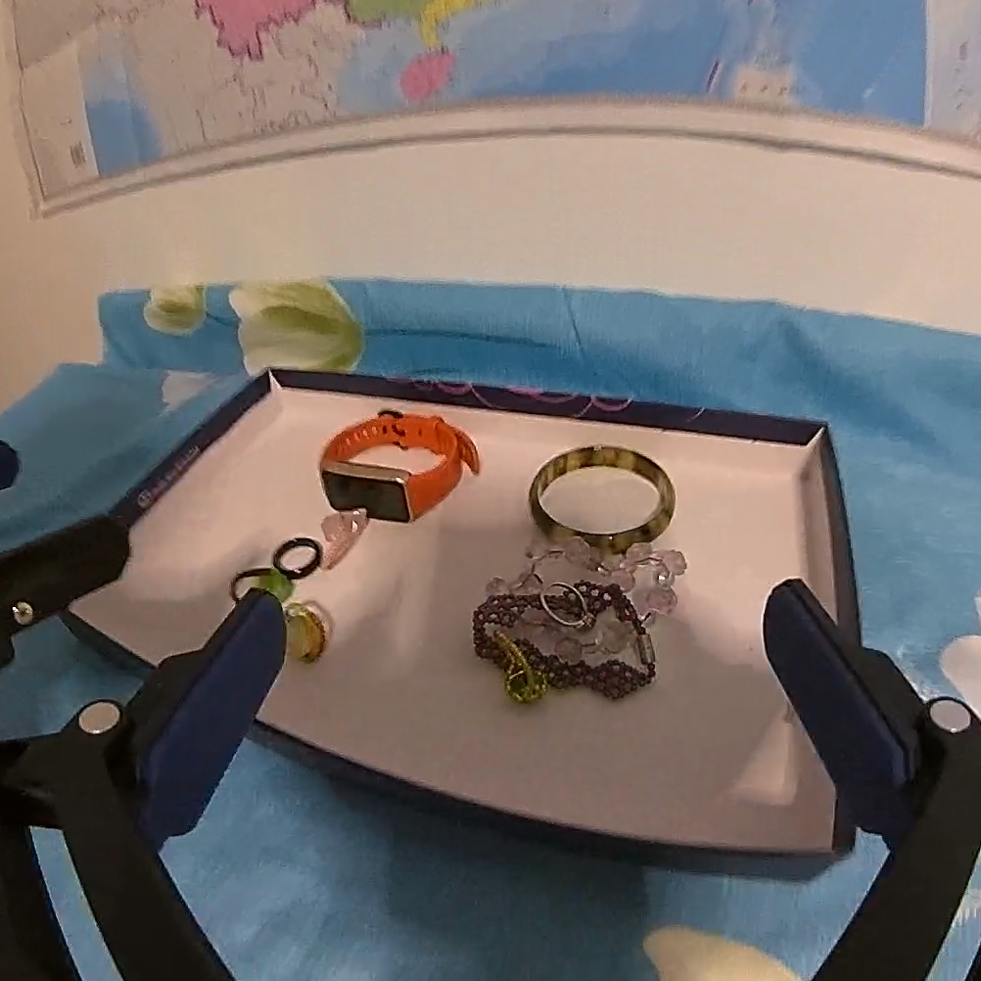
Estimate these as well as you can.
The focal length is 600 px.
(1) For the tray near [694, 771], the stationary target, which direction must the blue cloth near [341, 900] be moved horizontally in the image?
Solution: right
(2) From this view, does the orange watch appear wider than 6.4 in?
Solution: no
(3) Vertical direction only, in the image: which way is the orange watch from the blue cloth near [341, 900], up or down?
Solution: up
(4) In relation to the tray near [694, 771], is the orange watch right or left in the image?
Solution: left
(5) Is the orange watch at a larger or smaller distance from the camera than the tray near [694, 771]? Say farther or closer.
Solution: farther
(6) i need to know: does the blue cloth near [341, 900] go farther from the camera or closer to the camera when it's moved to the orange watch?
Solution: farther
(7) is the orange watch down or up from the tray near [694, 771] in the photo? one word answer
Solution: up
